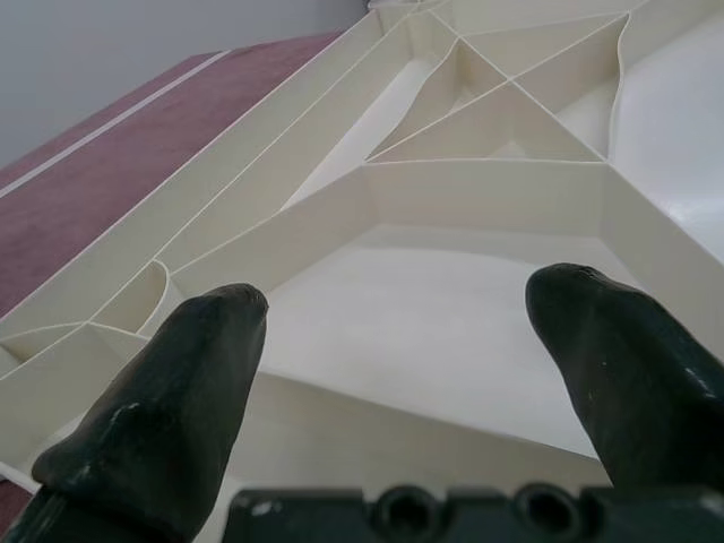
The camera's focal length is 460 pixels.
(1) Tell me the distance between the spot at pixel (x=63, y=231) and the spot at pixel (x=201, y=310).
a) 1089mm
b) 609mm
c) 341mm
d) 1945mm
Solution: c) 341mm
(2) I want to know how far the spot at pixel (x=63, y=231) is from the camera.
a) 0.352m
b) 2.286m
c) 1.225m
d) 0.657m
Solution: a) 0.352m
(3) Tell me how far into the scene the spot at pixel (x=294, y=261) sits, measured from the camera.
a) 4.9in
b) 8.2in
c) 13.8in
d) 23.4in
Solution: b) 8.2in
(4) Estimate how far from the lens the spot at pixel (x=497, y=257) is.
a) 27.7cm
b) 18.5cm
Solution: b) 18.5cm
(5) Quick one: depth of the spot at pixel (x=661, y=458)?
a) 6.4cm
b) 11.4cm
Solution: a) 6.4cm
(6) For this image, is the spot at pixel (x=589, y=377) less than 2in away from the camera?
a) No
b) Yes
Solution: a) No
